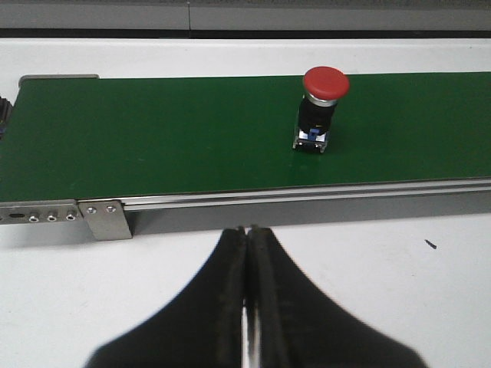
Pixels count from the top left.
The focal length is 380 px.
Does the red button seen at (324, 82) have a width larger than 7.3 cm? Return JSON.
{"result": false}
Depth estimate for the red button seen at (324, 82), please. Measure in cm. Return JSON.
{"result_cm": 29.9}
